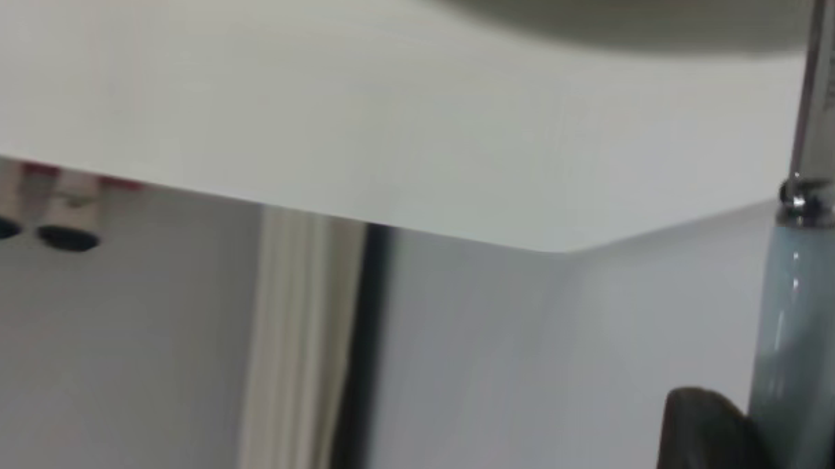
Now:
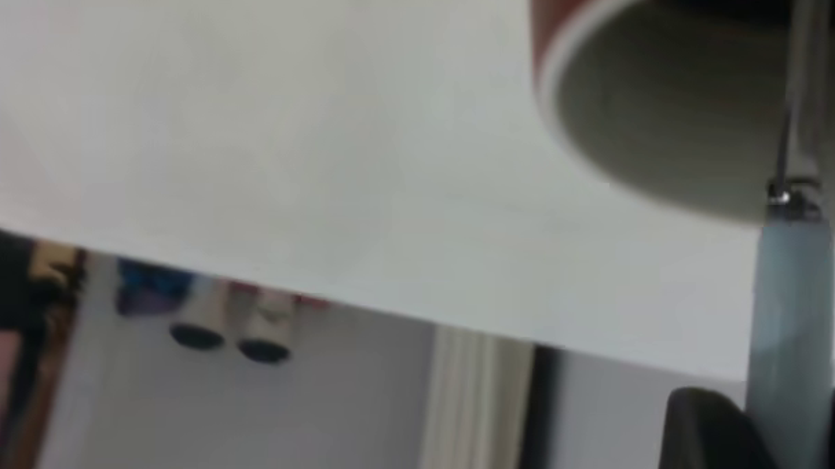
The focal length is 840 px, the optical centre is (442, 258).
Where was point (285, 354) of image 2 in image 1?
[93, 242]
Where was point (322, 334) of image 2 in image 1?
[135, 220]
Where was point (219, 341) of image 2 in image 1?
[15, 230]
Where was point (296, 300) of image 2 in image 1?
[102, 182]
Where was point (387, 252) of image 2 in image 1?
[180, 123]
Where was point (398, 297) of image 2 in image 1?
[201, 176]
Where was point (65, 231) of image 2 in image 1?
out of view
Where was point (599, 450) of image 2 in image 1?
[427, 328]
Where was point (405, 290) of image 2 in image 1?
[208, 168]
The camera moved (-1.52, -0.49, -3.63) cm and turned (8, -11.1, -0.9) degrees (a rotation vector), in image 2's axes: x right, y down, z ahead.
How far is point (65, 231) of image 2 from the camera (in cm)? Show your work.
Match in image 1: out of view, so can't triangulate
Depth by eye: about 60.2 cm
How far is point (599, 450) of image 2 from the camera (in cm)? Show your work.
Match in image 1: (427, 328)
Lens distortion: small
Corrected for the turn = (427, 328) rotated by (-8, 11.1, 0.9) degrees = (591, 452)
Disparity in x = 591 - 599 = -8 px, too small to triangulate
Depth by eye: about 100.8 cm
